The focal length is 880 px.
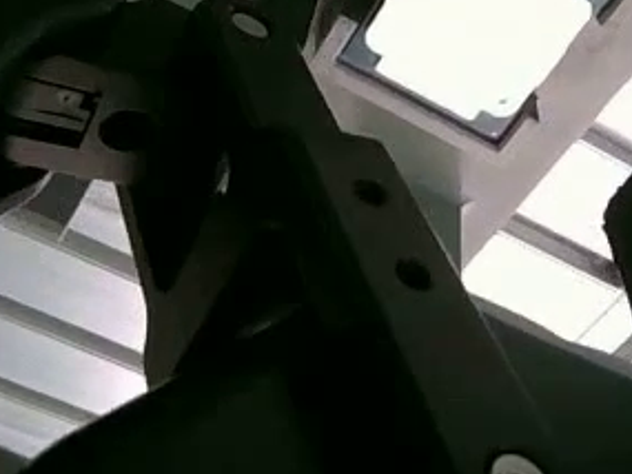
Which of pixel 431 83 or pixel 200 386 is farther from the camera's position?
pixel 431 83

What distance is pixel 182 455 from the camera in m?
0.07

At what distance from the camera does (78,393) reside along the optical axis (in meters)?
0.34

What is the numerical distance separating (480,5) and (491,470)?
149mm

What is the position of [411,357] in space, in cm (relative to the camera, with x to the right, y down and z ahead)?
(0.8, 0.9, 7.0)

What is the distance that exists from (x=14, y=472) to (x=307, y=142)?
0.04 m

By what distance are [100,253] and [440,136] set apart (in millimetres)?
126

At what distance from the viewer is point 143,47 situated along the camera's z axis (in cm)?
10.5

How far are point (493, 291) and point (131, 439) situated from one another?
22.7 cm

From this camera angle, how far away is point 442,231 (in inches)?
9.38

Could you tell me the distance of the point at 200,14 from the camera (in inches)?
4.20

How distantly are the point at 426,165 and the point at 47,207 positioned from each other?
0.323 feet

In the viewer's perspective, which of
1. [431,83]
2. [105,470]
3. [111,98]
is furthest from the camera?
[431,83]

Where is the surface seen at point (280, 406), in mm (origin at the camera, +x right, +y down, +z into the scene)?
(-3, 13, 73)

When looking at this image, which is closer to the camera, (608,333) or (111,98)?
(111,98)

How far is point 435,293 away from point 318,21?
0.15 meters

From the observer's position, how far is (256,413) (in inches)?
2.83

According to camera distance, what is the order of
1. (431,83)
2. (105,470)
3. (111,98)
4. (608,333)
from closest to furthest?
(105,470) → (111,98) → (431,83) → (608,333)

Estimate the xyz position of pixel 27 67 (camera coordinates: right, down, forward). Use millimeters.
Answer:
(-30, -18, 95)

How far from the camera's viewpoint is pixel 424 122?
221 millimetres

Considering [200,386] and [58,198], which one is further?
[58,198]

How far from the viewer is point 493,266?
0.28m

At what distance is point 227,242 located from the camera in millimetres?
99
